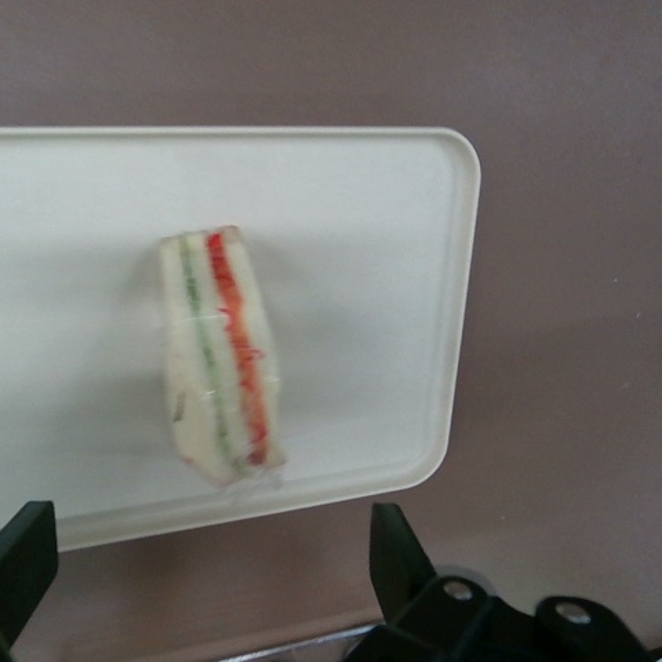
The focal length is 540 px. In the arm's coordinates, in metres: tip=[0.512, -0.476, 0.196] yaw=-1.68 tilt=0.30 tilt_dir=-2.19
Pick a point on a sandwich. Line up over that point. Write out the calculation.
Sandwich: pixel (219, 359)
Going straight down, the gripper lands at: (158, 333)
Offset right in the image ≈ 0.028 m
Offset up in the image ≈ -0.001 m
Image right, in the arm's axes = (cos(yaw), sin(yaw)) = (cos(-1.68), sin(-1.68)) = (-0.109, -0.994)
Image up, in the arm's axes = (-sin(yaw), cos(yaw)) = (0.994, -0.109)
Move = offset right * image right + offset up * image up = 0.028 * (-0.109, -0.994) + (-0.001) * (0.994, -0.109) = (-0.004, -0.028) m
New position = tip + move = (0.512, -0.476) + (-0.004, -0.028) = (0.508, -0.504) m
Distance to move = sqrt((-0.004)^2 + (-0.028)^2) = 0.028 m
Lined up already (within 0.02 m)? 0.028 >= 0.02, so no
